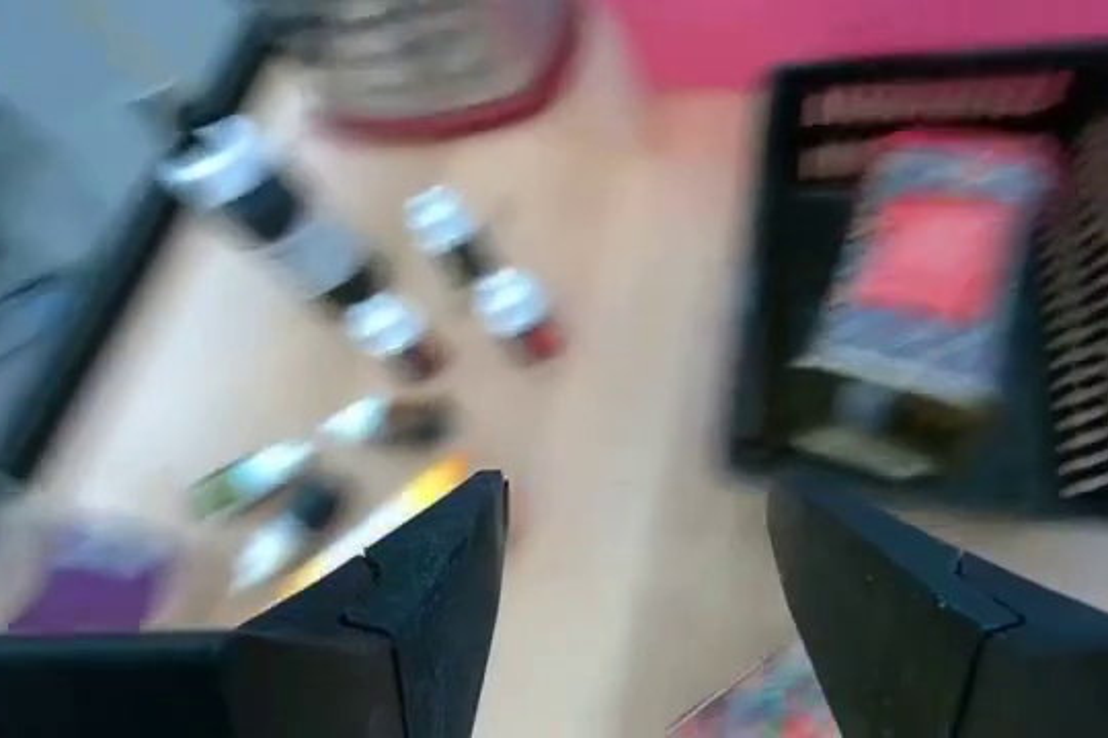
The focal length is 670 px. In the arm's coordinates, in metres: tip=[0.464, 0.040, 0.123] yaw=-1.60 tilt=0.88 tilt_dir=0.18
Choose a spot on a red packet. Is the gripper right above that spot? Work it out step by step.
Red packet: pixel (928, 277)
Spot straight below the gripper: (700, 610)
Error right in the picture ≈ 0.071 m
Error up in the picture ≈ 0.066 m
Picture right, in the arm's axes = (cos(yaw), sin(yaw)) = (cos(-1.60), sin(-1.60)) = (-0.029, -1.000)
Picture up, in the arm's axes = (-sin(yaw), cos(yaw)) = (1.000, -0.029)
Move = error right × picture right + error up × picture up = 0.071 × (-0.029, -1.000) + 0.066 × (1.000, -0.029) = (0.064, -0.073) m
Target = tip + move = (0.464, 0.040) + (0.064, -0.073) = (0.528, -0.033) m
Length of the move = √(0.064² + (-0.073)²) = 0.097 m
Lined up (within 0.02 m)? 0.097 ≥ 0.02, so no
